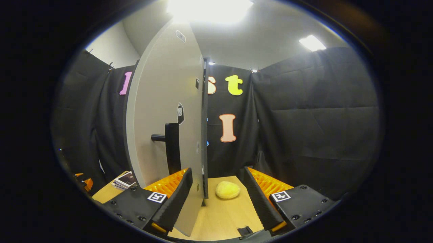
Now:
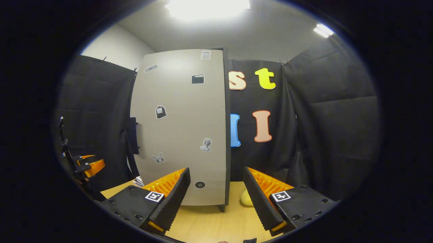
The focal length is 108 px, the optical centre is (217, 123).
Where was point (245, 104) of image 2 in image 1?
[213, 108]
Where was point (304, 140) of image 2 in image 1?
[266, 141]
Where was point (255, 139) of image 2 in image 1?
[221, 139]
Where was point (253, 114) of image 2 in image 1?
[220, 117]
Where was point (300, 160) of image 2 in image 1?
[262, 158]
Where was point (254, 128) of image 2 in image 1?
[220, 130]
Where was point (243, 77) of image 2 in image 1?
[213, 82]
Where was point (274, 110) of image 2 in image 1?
[239, 114]
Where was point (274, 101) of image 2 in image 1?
[240, 106]
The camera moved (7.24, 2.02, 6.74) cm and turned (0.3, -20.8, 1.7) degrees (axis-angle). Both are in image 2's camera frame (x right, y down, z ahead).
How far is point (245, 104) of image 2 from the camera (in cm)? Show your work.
Same point in image 1: (213, 108)
Lens distortion: small
Without the rotation = (213, 108) rotated by (-0.3, 20.8, -1.7) degrees = (253, 107)
Parallax in x = 253 - 245 = 8 px, too small to triangulate
Depth by eye ≈ 87.6 cm
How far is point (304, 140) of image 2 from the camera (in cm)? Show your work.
Same point in image 1: (266, 141)
Lens distortion: too large to triangulate
Depth by eye ≈ 63.8 cm
